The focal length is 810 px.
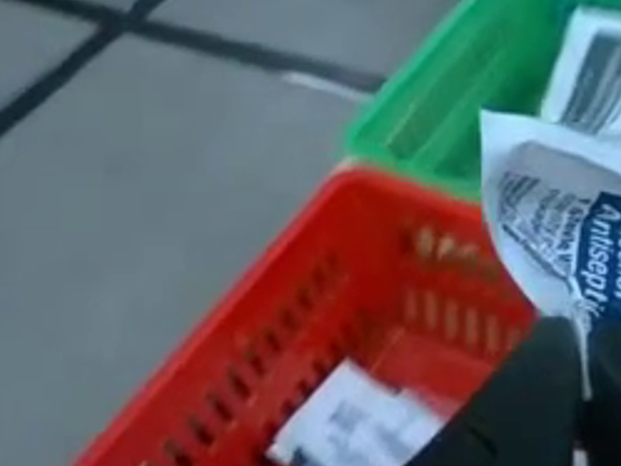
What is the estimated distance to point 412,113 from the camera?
252 mm

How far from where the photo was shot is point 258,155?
1678 millimetres

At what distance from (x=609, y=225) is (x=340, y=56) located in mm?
1787

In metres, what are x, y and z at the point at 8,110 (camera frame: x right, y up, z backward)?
(-0.638, 0.269, -1.965)

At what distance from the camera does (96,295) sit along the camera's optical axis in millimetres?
1528

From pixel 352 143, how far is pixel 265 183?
1.395m

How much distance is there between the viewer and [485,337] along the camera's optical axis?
0.233 m

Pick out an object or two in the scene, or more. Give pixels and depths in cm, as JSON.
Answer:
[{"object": "red bin", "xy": [230, 424], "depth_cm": 21.2}, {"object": "alcohol packet", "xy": [607, 252], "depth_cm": 10.9}, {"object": "green bin", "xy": [452, 76], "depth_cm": 26.4}]

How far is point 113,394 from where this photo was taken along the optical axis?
137.6cm

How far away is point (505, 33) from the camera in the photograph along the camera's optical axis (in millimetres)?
279

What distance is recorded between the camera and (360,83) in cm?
176.6

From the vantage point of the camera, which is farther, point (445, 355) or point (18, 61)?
point (18, 61)

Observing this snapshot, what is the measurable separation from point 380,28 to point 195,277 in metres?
0.763

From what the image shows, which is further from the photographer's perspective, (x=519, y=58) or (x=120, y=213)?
(x=120, y=213)

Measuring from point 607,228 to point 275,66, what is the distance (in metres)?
1.807

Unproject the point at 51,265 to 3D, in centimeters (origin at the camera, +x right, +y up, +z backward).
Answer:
(-45.1, -5.7, -160.9)

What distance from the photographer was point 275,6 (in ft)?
6.692

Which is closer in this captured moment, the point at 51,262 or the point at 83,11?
the point at 51,262
